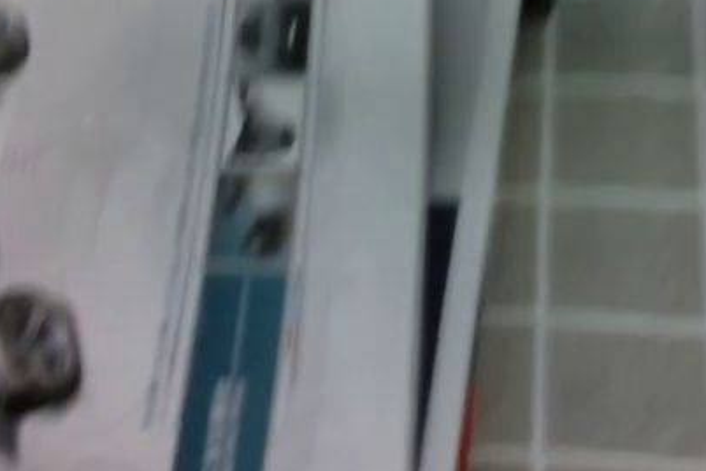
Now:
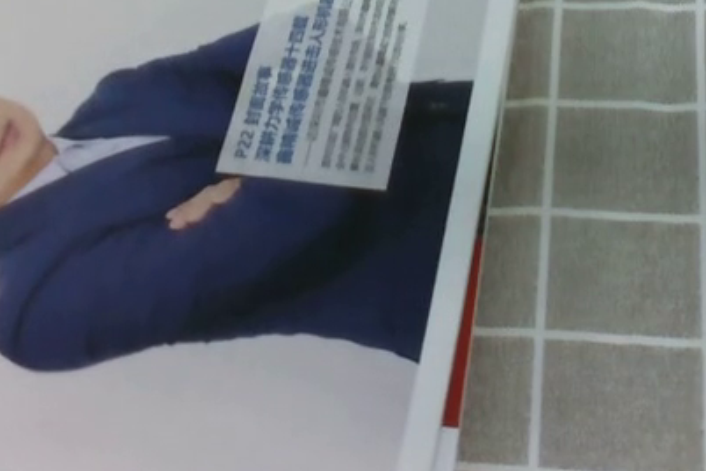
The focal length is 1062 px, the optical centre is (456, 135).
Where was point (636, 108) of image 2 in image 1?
[636, 203]
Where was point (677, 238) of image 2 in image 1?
[681, 358]
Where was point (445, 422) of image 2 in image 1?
out of view
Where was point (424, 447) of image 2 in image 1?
out of view
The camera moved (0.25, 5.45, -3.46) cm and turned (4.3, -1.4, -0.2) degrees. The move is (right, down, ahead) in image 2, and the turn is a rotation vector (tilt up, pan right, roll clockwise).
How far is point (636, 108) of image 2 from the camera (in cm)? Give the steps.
In image 1: (636, 203)
Lens distortion: small
With the camera's turn undone = (636, 203) rotated by (-4.3, 1.4, 0.2) degrees = (664, 285)
Parallax in y = 285 - 108 = 177 px
Pixels from centre = 285 - 135 = 150 px
Depth = (focal length * move down - pixels from centre * move ahead) / parallax = (1062 * 5.45 - 150 * (-3.46)) / 177 = (5787.9 - (-519)) / 177 = 6306.9 / 177 = 35.6 cm
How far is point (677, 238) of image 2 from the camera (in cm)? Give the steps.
In image 1: (681, 358)
Lens distortion: small
With the camera's turn undone = (681, 358) rotated by (-4.3, 1.4, 0.2) degrees = (712, 445)
Parallax in y = 445 - 238 = 207 px
Pixels from centre = 445 - 135 = 310 px
Depth = (focal length * move down - pixels from centre * move ahead) / parallax = (1062 * 5.45 - 310 * (-3.46)) / 207 = (5787.9 - (-1072.6)) / 207 = 6860.5 / 207 = 33.1 cm
